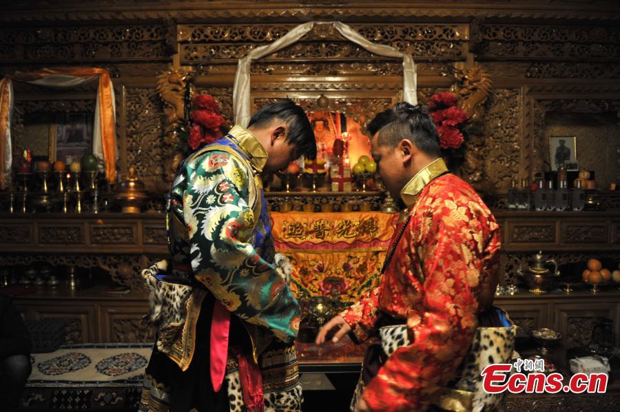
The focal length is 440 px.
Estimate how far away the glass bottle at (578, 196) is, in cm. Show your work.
Opposite edges: (578, 178), (578, 211)
True span ≈ 32.0 cm
Apparent span = 211 − 178 = 33 px
Depth = focal length × true span ÷ apparent span = 440 × 32.0 ÷ 33 = 426.7 cm
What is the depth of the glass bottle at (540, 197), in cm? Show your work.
Opposite edges: (539, 180), (540, 210)
True span ≈ 30.1 cm
Apparent span = √((540 − 539)² + (210 − 180)²) = 30 px
Depth = focal length × true span ÷ apparent span = 440 × 30.1 ÷ 30 = 441.5 cm
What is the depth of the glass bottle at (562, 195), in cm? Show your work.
Opposite edges: (562, 180), (562, 211)
True span ≈ 29.8 cm
Apparent span = 211 − 180 = 31 px
Depth = focal length × true span ÷ apparent span = 440 × 29.8 ÷ 31 = 423.0 cm
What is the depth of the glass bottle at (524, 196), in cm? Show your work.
Opposite edges: (523, 179), (523, 209)
True span ≈ 30.2 cm
Apparent span = 209 − 179 = 30 px
Depth = focal length × true span ÷ apparent span = 440 × 30.2 ÷ 30 = 442.9 cm
